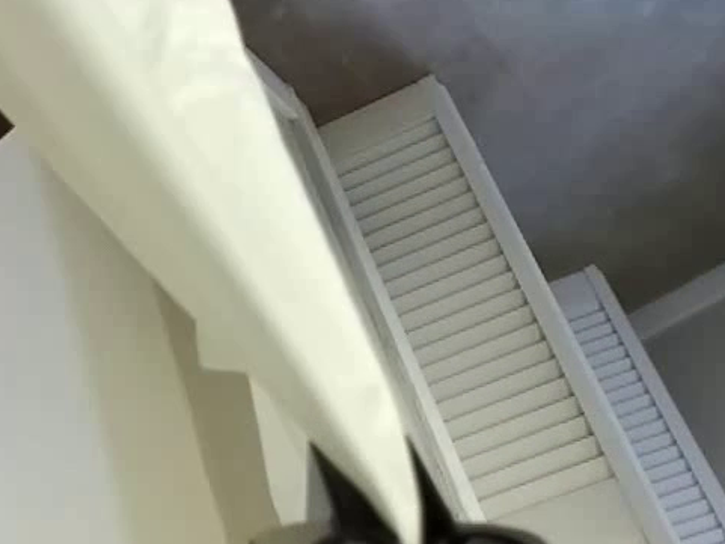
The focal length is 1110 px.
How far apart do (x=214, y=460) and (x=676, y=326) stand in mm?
2106

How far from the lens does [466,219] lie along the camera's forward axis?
1.88m

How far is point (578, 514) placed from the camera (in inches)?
62.73

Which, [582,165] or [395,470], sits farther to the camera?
[582,165]

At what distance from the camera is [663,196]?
9.120ft

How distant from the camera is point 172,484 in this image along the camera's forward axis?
1344 mm

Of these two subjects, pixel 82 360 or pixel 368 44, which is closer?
pixel 82 360

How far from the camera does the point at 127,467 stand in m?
1.27

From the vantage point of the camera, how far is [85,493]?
1.16 m

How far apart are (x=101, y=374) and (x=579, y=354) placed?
0.75 meters

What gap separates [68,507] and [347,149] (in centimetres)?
101.6

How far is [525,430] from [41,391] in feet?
2.50

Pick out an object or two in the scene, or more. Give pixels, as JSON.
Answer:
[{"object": "tissue", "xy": [162, 124]}]

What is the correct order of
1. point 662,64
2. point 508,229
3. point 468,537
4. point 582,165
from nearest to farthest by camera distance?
point 468,537
point 508,229
point 662,64
point 582,165

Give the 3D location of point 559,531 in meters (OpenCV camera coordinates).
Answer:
(0.270, 0.364, 1.586)

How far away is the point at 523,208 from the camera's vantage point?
2.58 meters

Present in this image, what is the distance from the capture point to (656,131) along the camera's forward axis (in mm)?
2517

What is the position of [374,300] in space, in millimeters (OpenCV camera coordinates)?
(14, 44, 1673)
